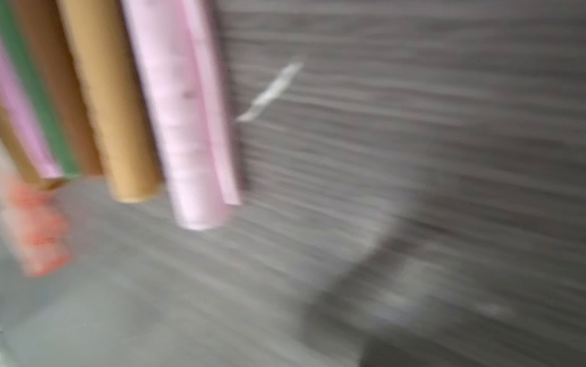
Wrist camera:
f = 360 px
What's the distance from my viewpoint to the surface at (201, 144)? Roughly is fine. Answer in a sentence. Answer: Measured from the camera, the surface at (201, 144) is 9 cm away.
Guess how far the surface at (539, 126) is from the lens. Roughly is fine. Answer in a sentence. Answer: The image puts the surface at (539, 126) at a depth of 5 cm.
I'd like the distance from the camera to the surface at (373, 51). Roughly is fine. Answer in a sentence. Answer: From where the picture was taken, the surface at (373, 51) is about 6 cm away.
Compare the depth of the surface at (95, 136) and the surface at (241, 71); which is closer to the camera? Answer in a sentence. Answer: Depth-wise, of the surface at (95, 136) and the surface at (241, 71), the nearer is the surface at (241, 71).
